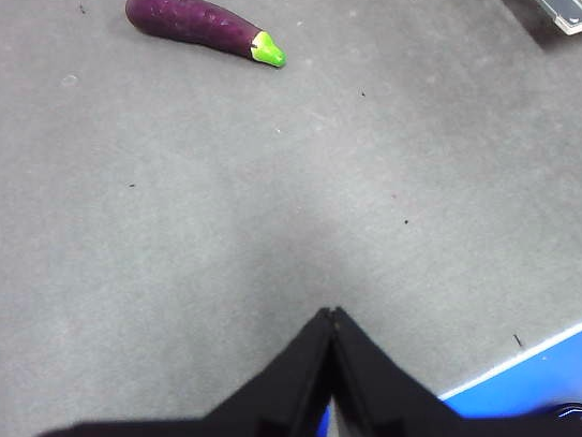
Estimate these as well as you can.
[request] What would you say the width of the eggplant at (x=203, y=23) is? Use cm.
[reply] 3.8 centimeters
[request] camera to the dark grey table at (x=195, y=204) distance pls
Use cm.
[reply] 39.8 centimeters
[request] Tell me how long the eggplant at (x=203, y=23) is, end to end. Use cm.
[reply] 15.3 centimeters
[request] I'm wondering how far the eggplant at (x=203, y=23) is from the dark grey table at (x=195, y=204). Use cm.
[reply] 17.6 centimeters
